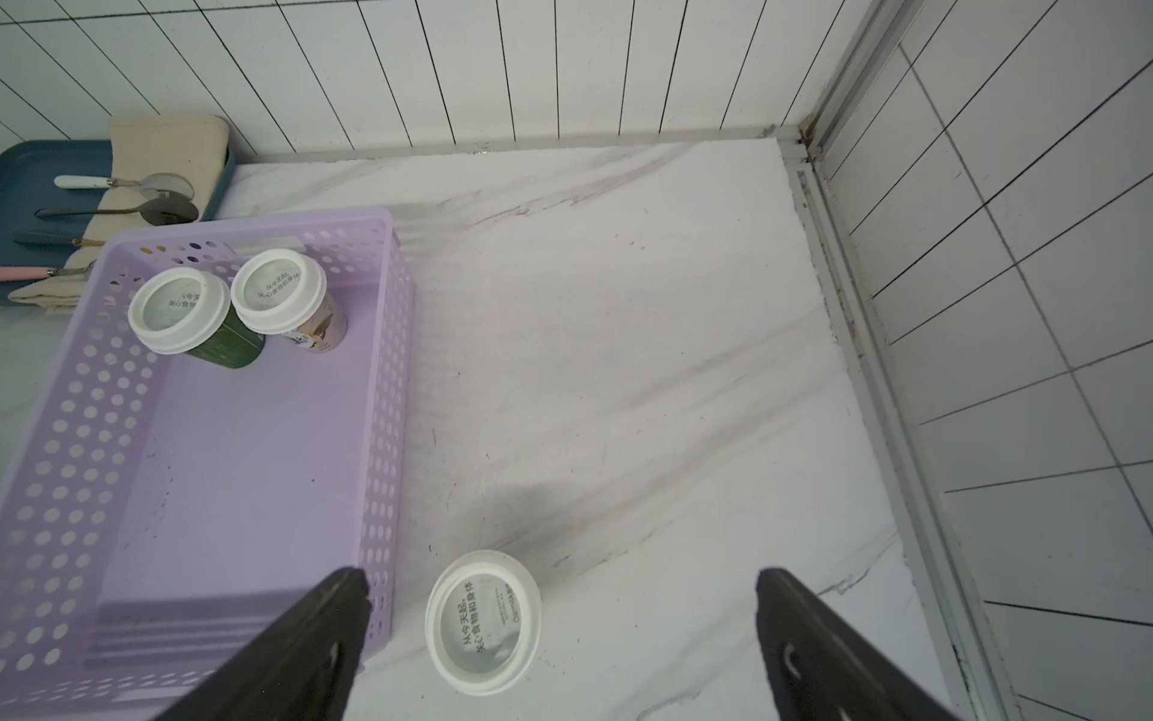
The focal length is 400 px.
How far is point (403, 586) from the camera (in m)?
0.317
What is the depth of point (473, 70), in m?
0.450
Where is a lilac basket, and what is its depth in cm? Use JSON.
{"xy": [198, 484], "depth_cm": 34.9}
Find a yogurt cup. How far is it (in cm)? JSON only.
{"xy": [282, 298], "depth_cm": 33.6}
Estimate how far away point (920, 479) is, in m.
0.375
